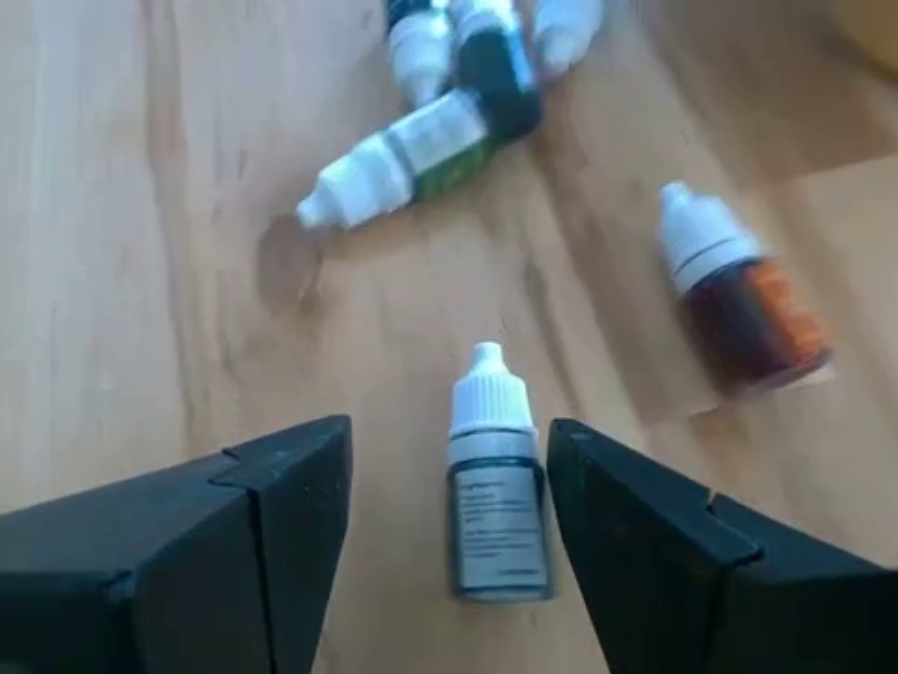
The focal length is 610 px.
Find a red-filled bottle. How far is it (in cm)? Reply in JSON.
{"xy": [756, 328], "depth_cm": 11.6}
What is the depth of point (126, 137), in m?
0.17
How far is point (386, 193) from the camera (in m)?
0.14
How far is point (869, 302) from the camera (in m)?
0.13
